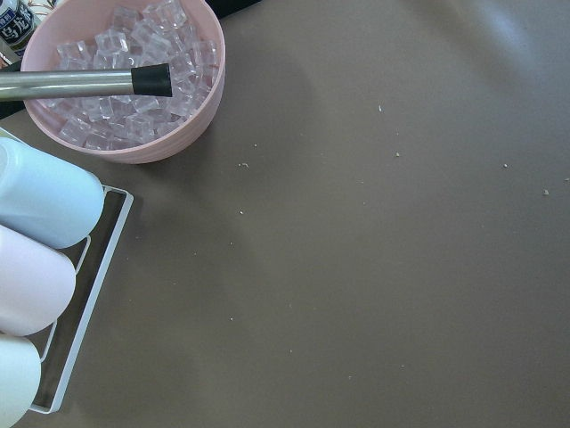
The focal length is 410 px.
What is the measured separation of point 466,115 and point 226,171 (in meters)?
0.274

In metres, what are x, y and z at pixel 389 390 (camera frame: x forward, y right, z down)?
(0.388, 0.098, 0.163)

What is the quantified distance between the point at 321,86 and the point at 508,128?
0.693 feet

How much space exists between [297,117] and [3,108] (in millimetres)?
349

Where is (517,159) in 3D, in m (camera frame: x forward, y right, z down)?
(0.444, 0.248, -0.061)

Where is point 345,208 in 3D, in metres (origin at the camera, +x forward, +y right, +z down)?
(0.440, 0.063, -0.009)

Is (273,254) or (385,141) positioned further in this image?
(385,141)

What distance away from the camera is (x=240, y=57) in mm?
500

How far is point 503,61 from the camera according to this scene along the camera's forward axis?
1.567 ft

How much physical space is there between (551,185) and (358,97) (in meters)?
0.225

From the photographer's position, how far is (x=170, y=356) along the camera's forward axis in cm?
40.8

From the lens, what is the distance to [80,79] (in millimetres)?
385

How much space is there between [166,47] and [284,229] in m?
0.225

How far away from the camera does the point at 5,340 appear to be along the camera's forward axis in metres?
0.316

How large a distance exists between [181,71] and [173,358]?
293 mm

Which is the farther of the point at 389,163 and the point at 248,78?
the point at 248,78

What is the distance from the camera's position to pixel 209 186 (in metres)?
0.455

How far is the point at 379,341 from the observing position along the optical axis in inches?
15.77

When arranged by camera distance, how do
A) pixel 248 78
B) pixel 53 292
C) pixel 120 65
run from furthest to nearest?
1. pixel 248 78
2. pixel 120 65
3. pixel 53 292

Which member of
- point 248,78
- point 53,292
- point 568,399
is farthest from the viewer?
point 248,78

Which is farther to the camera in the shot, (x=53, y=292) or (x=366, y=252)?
(x=366, y=252)

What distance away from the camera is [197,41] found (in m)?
0.438

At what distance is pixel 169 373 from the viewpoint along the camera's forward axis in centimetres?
40.3
